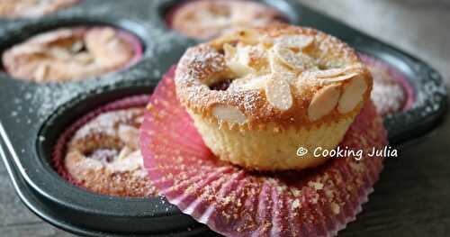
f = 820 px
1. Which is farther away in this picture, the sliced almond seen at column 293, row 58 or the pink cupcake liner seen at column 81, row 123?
The pink cupcake liner
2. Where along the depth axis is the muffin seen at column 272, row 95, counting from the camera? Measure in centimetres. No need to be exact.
29 cm
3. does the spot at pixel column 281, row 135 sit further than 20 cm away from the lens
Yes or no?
Yes
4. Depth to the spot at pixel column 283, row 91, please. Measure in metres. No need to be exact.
0.29 m
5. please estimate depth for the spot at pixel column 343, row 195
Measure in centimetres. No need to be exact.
30 cm
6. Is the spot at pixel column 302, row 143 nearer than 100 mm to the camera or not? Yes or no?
No
